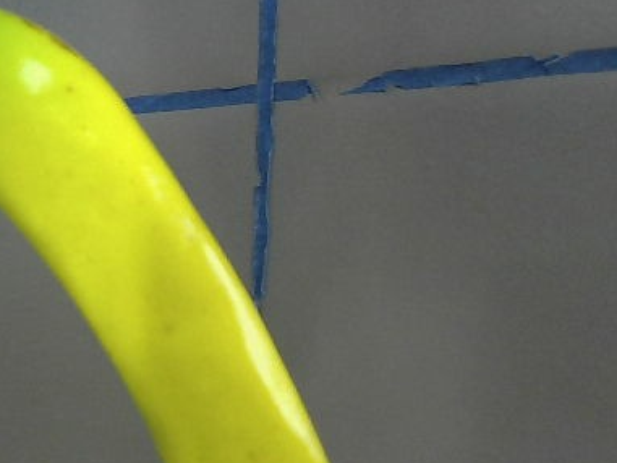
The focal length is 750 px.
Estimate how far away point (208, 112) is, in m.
0.387
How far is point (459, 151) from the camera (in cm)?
33.1
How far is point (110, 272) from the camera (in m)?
0.105
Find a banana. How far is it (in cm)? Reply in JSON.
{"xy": [41, 131], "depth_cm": 10.5}
